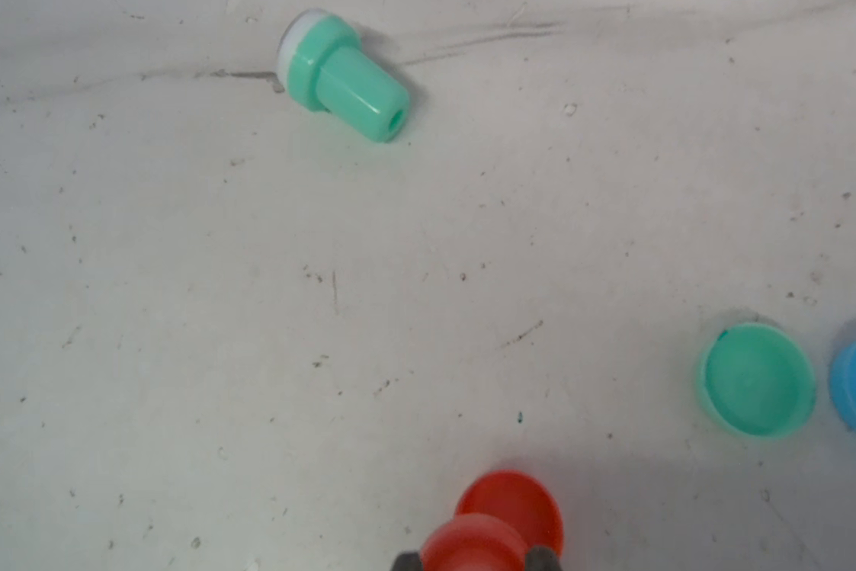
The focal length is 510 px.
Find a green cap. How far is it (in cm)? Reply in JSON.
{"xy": [329, 74], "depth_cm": 14.5}
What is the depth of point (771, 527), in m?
0.12
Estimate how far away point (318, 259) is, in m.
0.15
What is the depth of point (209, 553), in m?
0.14
